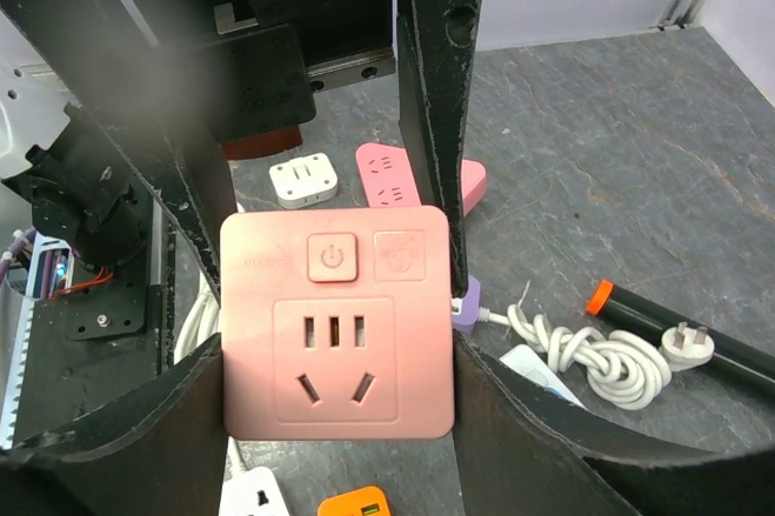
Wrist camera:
### Trimming the image upward from its lower edge, which of the pink cube power socket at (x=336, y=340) or the white plug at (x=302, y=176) is the last to be trimmed off?
The white plug.

### When rendering a z-buffer whose values increase with distance from the camera, which has the larger value, the white plug or the pink cube power socket?
The white plug.

### Scanning the photo from top to bottom, do you reach the white plug after the pink cube power socket?
No.

